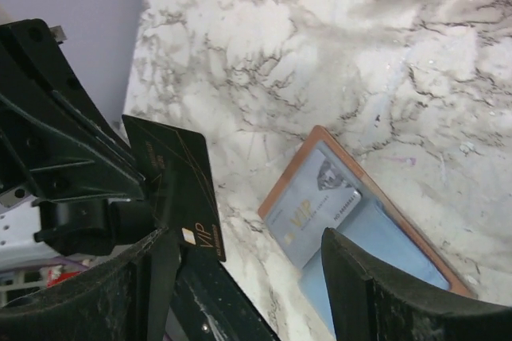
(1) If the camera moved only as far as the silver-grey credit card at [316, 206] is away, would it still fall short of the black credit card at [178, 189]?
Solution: no
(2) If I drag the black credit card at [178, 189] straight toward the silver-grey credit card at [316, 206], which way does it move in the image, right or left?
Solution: right
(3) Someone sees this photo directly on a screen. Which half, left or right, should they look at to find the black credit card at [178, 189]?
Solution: left
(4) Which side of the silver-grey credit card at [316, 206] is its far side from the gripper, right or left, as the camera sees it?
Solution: right
